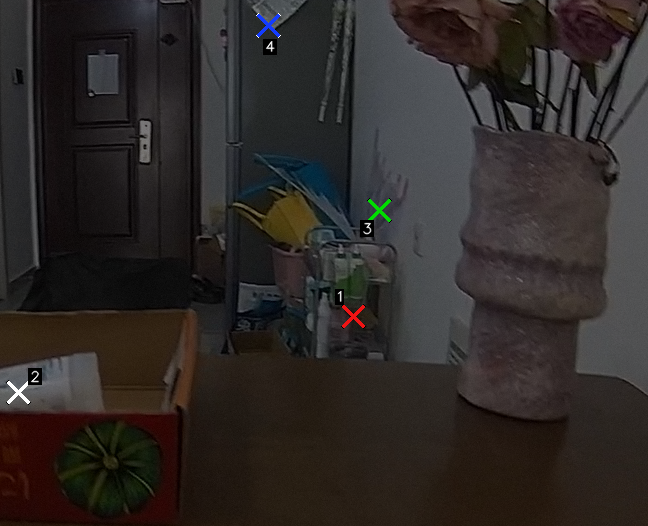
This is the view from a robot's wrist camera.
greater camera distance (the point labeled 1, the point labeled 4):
point labeled 4
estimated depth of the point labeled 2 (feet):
1.3
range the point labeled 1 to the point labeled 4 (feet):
5.1
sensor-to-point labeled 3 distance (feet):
8.2
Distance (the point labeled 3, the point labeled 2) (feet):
7.1
